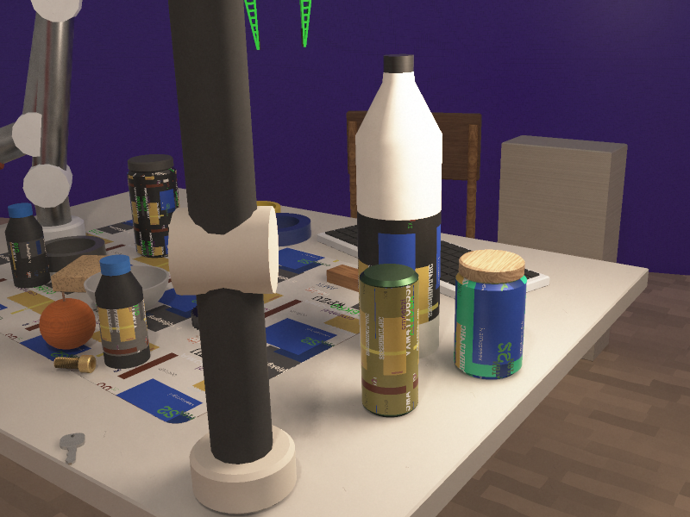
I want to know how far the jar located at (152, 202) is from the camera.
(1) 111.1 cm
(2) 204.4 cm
(1)
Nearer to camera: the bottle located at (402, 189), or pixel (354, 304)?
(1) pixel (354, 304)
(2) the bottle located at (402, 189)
(2)
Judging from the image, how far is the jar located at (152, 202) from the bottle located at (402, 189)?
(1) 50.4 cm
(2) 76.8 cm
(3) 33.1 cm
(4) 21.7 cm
(1)
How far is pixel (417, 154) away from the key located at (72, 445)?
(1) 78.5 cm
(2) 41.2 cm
(2)
